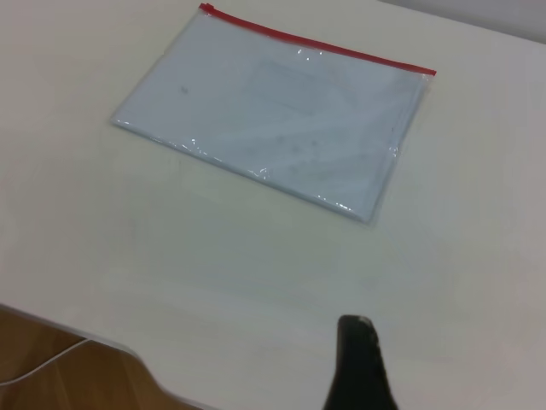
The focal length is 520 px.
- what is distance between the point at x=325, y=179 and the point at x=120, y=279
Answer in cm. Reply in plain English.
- The Euclidean distance from the point at x=325, y=179 to the point at x=120, y=279 measures 23.7 cm.
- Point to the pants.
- I don't see any pants in this image.
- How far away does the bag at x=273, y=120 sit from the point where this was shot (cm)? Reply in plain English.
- In this image, the depth of the bag at x=273, y=120 is roughly 60.9 cm.
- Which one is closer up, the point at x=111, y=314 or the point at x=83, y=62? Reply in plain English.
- Weighing the point at x=111, y=314 against the point at x=83, y=62 for camera distance, the nearer is the point at x=111, y=314.
